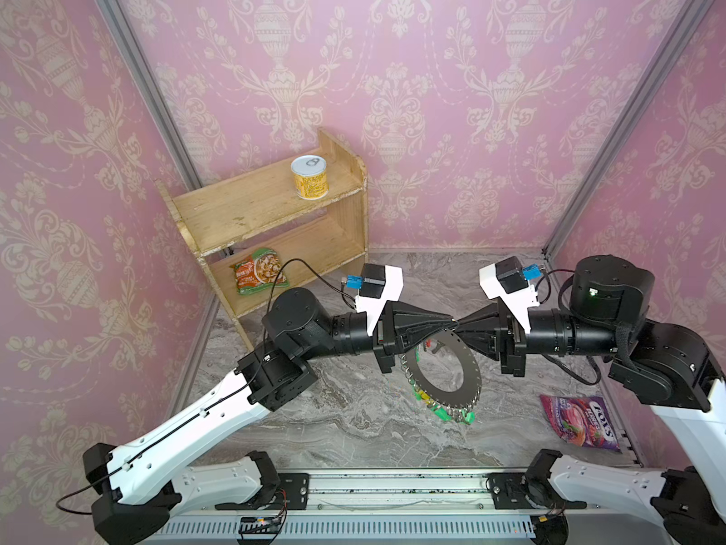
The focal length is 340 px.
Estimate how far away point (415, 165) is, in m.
1.004
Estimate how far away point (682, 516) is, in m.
0.427
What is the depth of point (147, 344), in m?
0.840
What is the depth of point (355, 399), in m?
0.886
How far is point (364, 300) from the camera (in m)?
0.390
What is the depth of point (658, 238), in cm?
81.2
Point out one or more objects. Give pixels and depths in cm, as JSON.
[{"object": "yellow tin can", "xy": [310, 173], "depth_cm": 70.4}]
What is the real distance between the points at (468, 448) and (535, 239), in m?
0.799
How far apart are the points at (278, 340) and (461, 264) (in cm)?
93.4
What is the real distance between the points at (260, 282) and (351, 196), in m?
0.320
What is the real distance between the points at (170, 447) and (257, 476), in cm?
28.5
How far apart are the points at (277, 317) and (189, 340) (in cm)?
79.7
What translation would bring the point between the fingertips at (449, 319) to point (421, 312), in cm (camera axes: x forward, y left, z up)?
-0.6, 3.8, 1.1
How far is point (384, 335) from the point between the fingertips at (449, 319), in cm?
9.6
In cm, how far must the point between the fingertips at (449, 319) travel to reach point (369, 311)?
10.8
